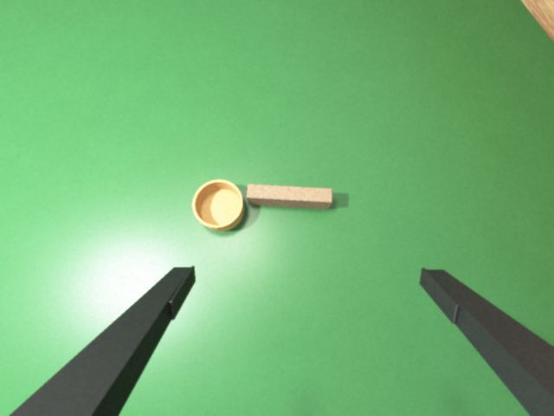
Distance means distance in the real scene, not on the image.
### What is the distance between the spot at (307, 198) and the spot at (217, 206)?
about 0.120 metres

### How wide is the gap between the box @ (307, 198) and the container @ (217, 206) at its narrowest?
about 0.006 metres

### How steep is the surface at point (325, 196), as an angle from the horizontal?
about 0 degrees

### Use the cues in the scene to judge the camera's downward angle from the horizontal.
about 73 degrees

